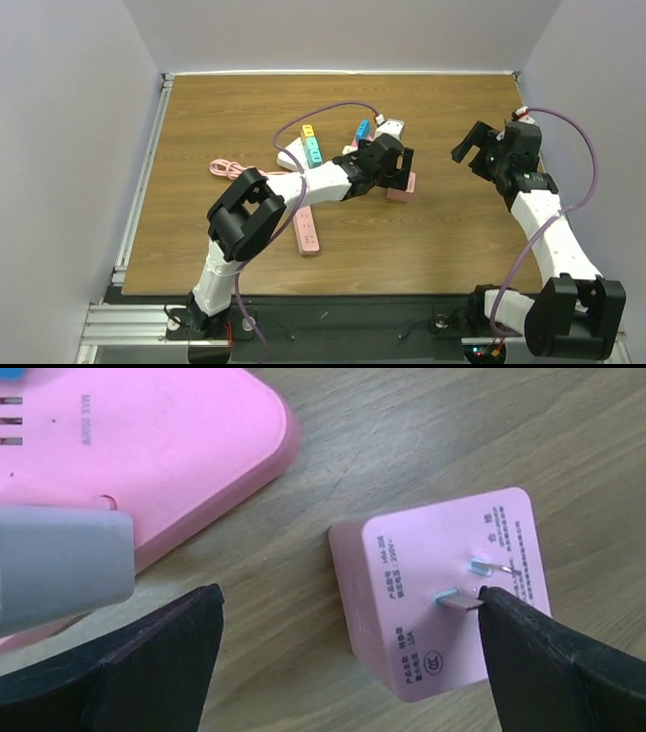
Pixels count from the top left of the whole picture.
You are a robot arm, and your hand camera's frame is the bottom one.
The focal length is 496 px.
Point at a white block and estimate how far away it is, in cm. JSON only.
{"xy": [44, 565], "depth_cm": 11.0}
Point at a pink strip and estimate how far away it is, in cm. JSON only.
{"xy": [128, 436], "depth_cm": 15.2}
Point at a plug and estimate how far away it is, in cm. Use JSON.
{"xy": [441, 592], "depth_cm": 15.5}
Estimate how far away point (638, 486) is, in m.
0.24
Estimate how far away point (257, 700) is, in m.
0.20
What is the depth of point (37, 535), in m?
0.11
